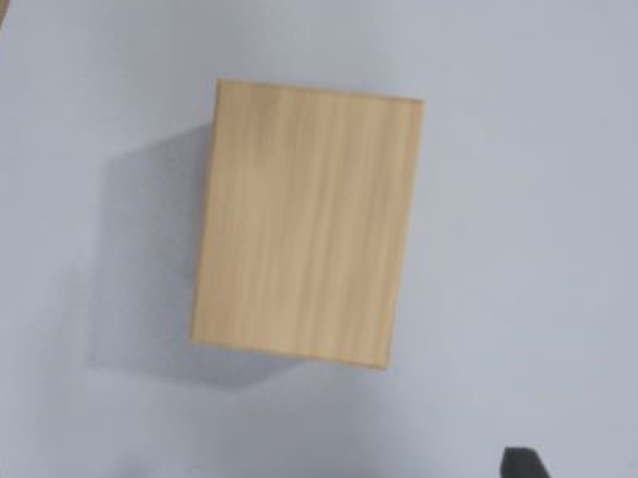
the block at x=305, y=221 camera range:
191 millimetres
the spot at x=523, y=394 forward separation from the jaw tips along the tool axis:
96 millimetres
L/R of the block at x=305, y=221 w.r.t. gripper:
Right
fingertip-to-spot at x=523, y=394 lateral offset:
Right: 86 millimetres
